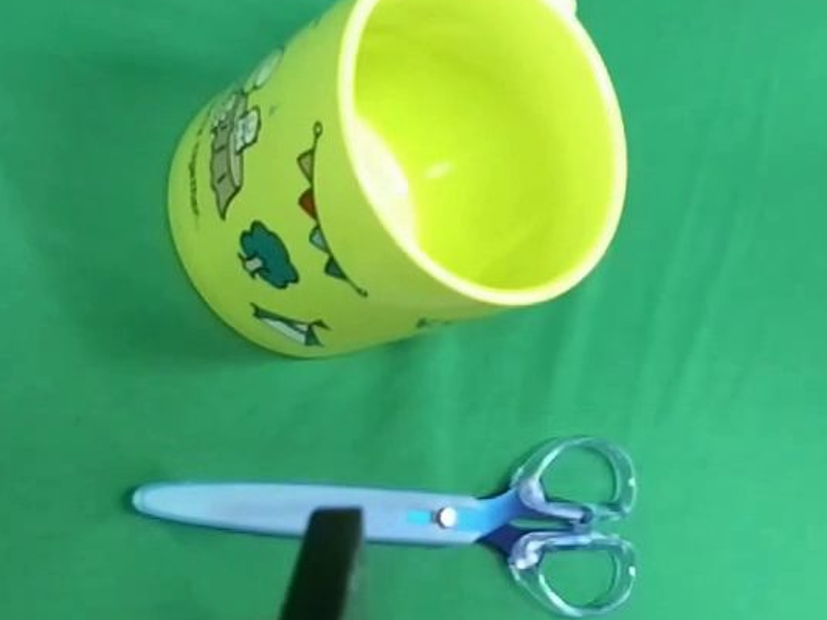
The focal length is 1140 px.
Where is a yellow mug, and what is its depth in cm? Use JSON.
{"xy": [399, 171], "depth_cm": 35.2}
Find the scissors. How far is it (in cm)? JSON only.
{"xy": [529, 524], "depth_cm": 38.3}
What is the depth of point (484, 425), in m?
0.377
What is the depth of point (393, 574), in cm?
34.9
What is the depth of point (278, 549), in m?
0.323
